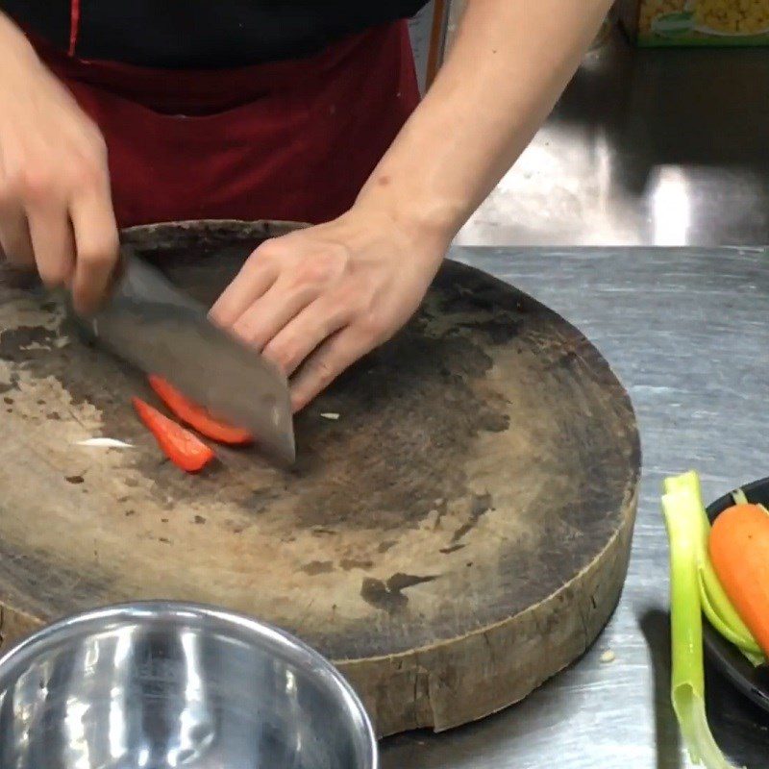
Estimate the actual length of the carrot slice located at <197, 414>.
0.09 m

